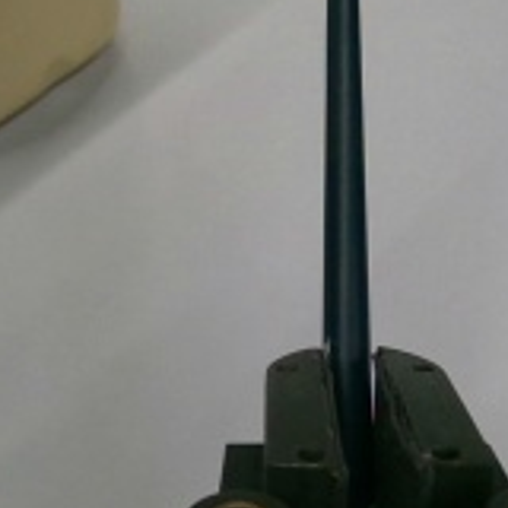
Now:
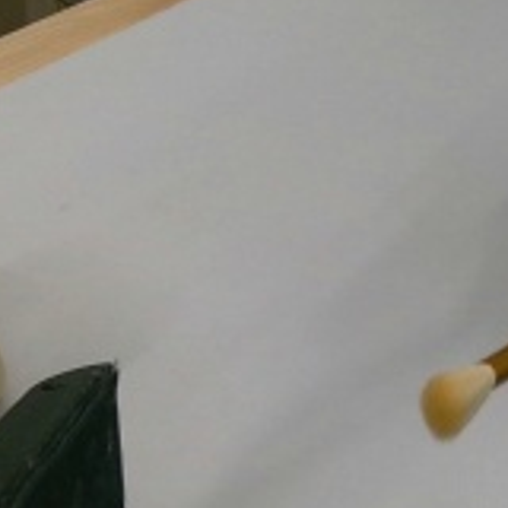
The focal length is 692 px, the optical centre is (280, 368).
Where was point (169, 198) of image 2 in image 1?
out of view
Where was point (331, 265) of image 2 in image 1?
out of view
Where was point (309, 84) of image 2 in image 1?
out of view
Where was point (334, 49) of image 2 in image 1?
out of view
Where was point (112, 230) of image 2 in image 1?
out of view
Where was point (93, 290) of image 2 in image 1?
out of view
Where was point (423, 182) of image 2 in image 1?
out of view
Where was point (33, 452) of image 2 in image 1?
on the gripper
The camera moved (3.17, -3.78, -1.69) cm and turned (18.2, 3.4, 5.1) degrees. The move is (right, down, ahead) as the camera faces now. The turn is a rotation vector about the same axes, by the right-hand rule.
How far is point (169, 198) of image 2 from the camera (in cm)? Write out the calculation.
In image 1: out of view, so can't triangulate
Depth ≈ 33.9 cm
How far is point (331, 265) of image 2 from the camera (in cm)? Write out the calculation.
In image 1: out of view, so can't triangulate
Depth ≈ 30.7 cm
